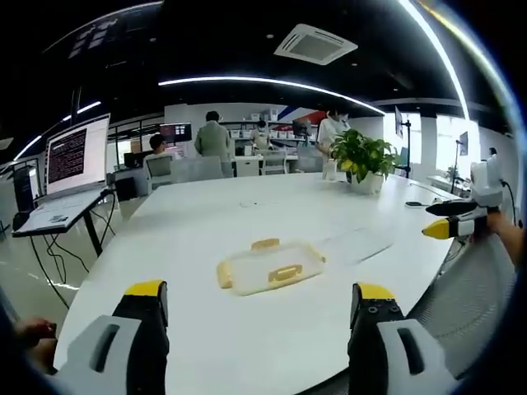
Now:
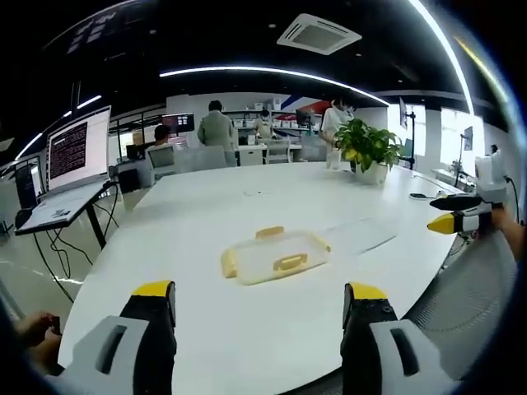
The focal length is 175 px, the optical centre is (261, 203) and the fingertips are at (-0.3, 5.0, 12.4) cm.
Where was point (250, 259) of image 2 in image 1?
[245, 270]
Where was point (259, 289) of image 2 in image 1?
[255, 299]
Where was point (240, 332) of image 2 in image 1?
[236, 341]
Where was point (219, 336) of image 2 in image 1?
[214, 345]
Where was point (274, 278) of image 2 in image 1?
[269, 289]
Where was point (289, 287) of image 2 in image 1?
[285, 297]
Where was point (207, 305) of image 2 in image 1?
[203, 315]
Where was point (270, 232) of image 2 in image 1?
[265, 244]
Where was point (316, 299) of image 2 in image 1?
[311, 309]
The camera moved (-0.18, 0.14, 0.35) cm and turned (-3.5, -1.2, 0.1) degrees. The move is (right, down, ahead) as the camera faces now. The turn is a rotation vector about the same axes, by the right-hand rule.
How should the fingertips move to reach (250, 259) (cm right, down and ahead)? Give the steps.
In image 1: (245, 270)
Lens distortion: small
Corrected for the turn = (245, 270) rotated by (3.5, 1.2, -0.1) degrees = (249, 258)
Disparity in x = 249 − 250 = -1 px, too small to triangulate
Depth by eye ≈ 30.5 cm
Right of the camera ≈ -2.0 cm
Down from the camera ≈ 10.1 cm
From the fingertips = (right, down, depth) − fingertips = (-2.0, 10.1, 30.5) − (-0.3, 5.0, 12.4) = (-1.7, 5.1, 18.1) cm
Between the fingers? no
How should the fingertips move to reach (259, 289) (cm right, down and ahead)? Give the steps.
In image 1: (255, 299)
Lens distortion: too large to triangulate
Depth by eye ≈ 24.0 cm
Right of the camera ≈ -0.2 cm
Down from the camera ≈ 12.8 cm
From the fingertips = (right, down, depth) − fingertips = (-0.2, 12.8, 24.0) − (-0.3, 5.0, 12.4) = (0.1, 7.8, 11.6) cm
Between the fingers? no
